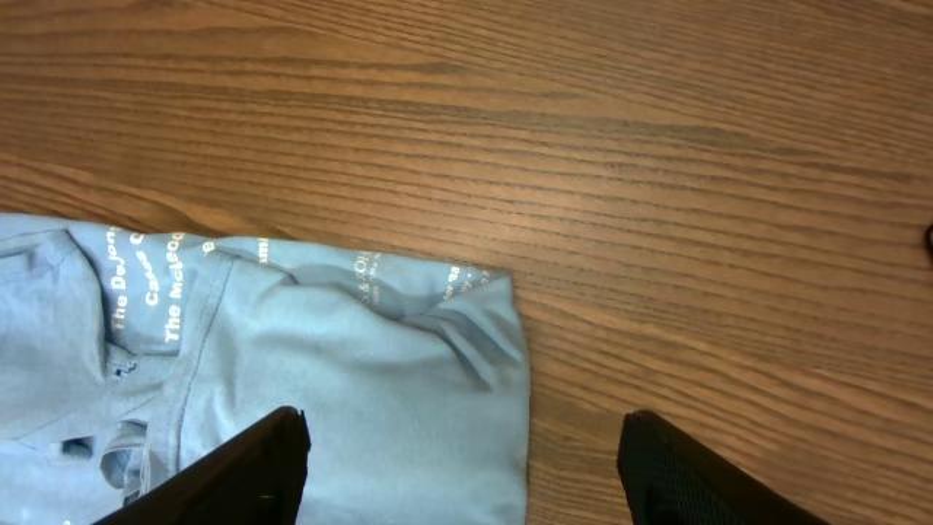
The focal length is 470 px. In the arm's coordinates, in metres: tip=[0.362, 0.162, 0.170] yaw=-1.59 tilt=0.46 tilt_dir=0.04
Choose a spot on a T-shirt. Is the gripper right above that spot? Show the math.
T-shirt: pixel (177, 333)
Spot straight below the gripper: (473, 335)
Offset right in the image: about -0.169 m
Offset up in the image: about -0.001 m
Image right, in the arm's axes = (cos(yaw), sin(yaw)) = (cos(-1.59), sin(-1.59)) = (-0.019, -1.000)
Image up, in the arm's axes = (-sin(yaw), cos(yaw)) = (1.000, -0.019)
Move = offset right * image right + offset up * image up = -0.169 * (-0.019, -1.000) + (-0.001) * (1.000, -0.019) = (0.002, 0.169) m
New position = tip + move = (0.362, 0.162) + (0.002, 0.169) = (0.364, 0.331) m
Length of the move = sqrt(0.002^2 + 0.169^2) = 0.169 m
Lined up (within 0.02 m)? 0.169 >= 0.02, so no
